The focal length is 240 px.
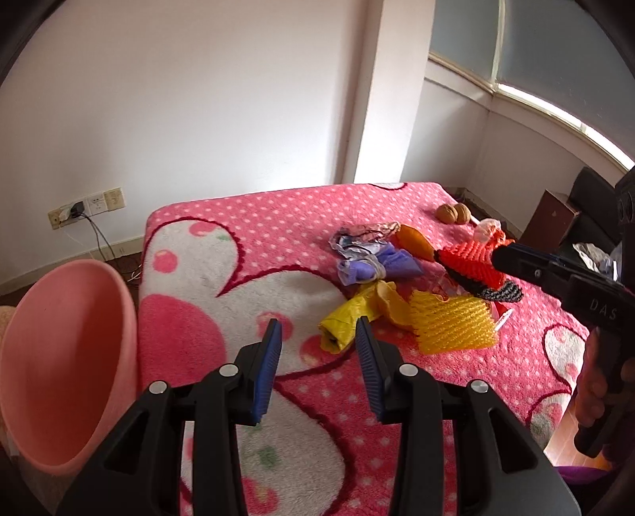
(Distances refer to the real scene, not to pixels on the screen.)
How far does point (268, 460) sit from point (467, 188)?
7.154 ft

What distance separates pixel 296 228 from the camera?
0.296 metres

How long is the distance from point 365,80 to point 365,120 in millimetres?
177

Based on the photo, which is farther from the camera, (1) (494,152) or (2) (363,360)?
(1) (494,152)

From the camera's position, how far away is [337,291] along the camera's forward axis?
231mm

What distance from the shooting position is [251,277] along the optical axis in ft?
0.754

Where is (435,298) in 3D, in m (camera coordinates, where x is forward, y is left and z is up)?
(0.190, -0.100, -0.031)

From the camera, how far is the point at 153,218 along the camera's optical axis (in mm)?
260

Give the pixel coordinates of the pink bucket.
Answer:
(68,357)

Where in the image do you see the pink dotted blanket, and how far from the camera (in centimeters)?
(258, 234), 27.7 centimeters

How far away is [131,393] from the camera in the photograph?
4.36 inches

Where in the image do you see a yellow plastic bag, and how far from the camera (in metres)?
(349, 318), 0.177 metres

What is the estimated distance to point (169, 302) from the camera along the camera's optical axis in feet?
0.609

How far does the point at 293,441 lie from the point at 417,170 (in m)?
1.607

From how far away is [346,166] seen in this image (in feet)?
3.465

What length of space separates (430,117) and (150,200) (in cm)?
151.2

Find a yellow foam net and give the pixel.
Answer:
[453, 322]

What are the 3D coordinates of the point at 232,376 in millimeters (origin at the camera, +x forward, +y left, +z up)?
(74, 30, -39)

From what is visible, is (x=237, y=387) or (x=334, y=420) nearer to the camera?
(x=237, y=387)

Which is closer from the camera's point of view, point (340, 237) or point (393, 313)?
point (393, 313)

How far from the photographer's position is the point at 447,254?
0.201m
